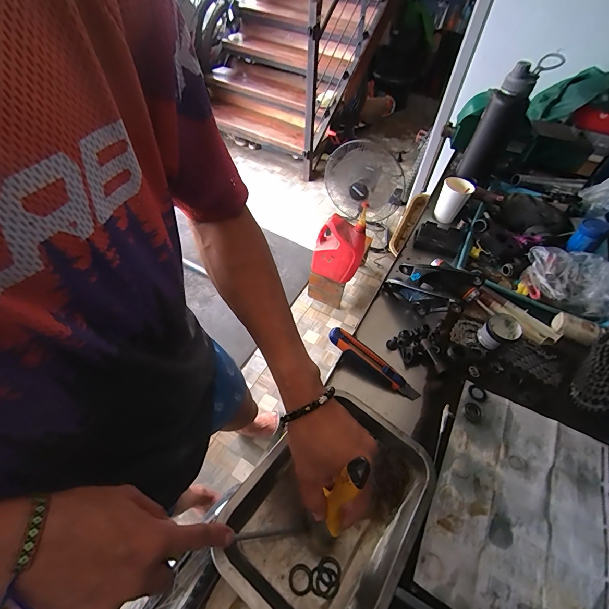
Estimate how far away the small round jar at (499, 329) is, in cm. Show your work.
Edges: (476, 340), (518, 322)
Physical span ~ 8.1 cm
Span in the image = sqrt((518 - 476)**2 + (340 - 322)**2) = 46 px
Focal length ~ 320 px
Distance = focal length * physical span / span in the image = 320 * 8.1 / 46 = 56.3 cm
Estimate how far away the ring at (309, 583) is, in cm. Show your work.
Edges: (300, 563), (300, 596)
Physical span ~ 3.7 cm
Span in the image = 596 - 563 = 33 px
Distance = focal length * physical span / span in the image = 320 * 3.7 / 33 = 35.9 cm
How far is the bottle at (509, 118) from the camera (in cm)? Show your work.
Edges: (548, 53), (467, 180)
Physical span ~ 40.0 cm
Span in the image = sqrt((548 - 467)**2 + (180 - 53)**2) = 151 px
Distance = focal length * physical span / span in the image = 320 * 40.0 / 151 = 84.8 cm
